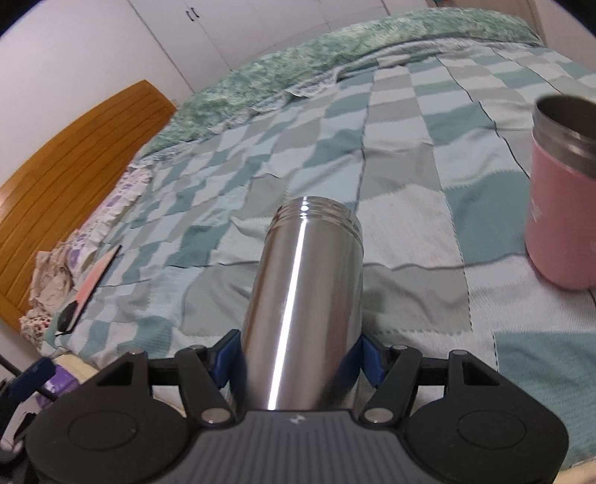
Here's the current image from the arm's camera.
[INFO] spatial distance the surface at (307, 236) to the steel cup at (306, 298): 3 centimetres
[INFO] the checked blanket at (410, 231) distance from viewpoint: 22 centimetres
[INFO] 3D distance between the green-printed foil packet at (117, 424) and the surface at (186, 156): not in frame
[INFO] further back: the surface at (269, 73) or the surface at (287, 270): the surface at (269, 73)
